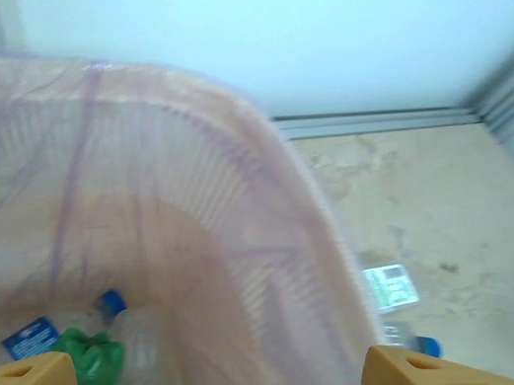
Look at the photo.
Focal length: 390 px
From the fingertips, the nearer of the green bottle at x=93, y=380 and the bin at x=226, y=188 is the bin.
